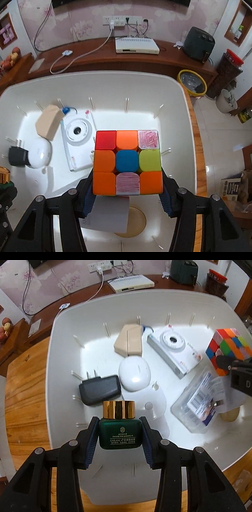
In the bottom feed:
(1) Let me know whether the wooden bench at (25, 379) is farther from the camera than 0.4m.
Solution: No
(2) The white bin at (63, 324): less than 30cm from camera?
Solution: Yes
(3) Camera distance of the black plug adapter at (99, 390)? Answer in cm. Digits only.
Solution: 15.7
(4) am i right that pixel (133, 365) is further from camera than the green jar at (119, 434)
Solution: Yes
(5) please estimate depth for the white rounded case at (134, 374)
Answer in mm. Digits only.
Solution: 161
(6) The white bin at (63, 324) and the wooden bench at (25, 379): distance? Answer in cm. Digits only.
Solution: 17.7
